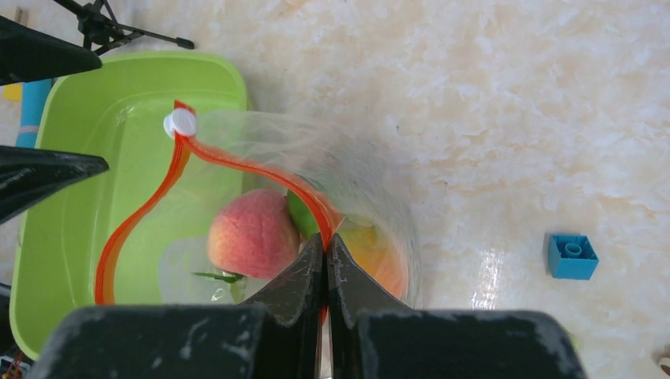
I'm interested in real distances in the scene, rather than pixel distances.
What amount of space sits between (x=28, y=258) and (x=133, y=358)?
0.510 metres

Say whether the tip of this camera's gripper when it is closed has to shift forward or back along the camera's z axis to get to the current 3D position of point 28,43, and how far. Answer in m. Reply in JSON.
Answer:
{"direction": "forward", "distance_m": 0.075}

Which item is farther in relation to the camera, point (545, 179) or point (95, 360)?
point (545, 179)

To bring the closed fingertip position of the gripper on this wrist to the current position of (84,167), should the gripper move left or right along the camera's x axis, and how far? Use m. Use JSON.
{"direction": "left", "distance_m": 0.151}

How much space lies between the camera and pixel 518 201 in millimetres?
354

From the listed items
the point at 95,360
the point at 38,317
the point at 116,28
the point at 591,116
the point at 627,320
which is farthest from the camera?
the point at 116,28

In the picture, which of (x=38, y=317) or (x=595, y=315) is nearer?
(x=595, y=315)

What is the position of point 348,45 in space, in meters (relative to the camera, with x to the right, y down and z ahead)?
(0.017, -0.181, 0.420)

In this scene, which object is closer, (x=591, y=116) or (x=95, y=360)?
(x=95, y=360)

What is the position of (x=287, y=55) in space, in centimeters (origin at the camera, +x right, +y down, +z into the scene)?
(-6.1, -17.5, 43.7)

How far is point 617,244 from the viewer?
1.080 feet

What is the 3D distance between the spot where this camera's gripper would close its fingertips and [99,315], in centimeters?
11.8

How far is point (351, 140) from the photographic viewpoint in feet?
1.323

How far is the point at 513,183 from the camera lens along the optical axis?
0.357 meters

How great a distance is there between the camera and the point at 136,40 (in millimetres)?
497

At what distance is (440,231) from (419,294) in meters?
0.070

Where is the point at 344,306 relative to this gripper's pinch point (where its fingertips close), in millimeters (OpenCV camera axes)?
(6, 4, -75)

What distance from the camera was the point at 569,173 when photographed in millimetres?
347

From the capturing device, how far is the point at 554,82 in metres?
0.361

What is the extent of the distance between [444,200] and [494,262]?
0.082 meters

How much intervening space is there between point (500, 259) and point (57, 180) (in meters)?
0.379

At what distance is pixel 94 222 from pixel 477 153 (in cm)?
50.0

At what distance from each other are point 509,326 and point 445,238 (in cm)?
35.1

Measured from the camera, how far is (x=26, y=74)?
0.791ft

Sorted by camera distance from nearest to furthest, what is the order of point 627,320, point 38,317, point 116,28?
point 627,320, point 38,317, point 116,28

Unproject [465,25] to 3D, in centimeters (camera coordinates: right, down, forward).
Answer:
(15.0, -19.2, 39.0)

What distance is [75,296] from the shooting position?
440mm
